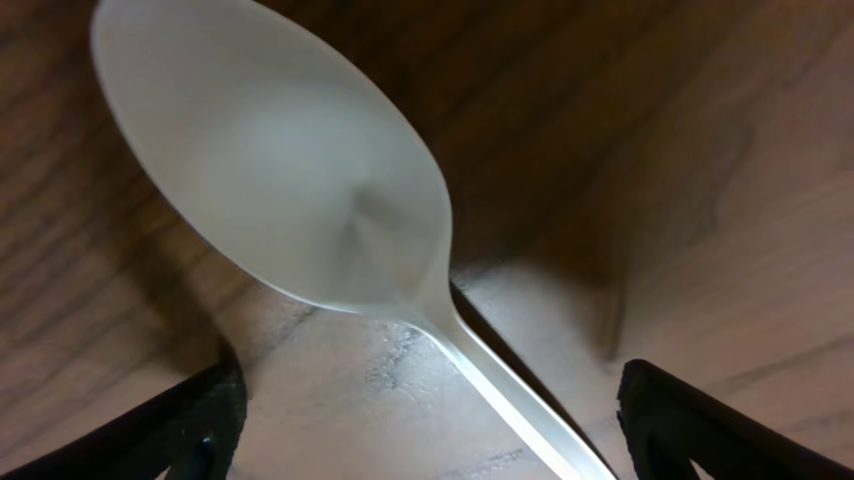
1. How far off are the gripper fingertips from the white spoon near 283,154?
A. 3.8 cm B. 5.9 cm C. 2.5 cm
B
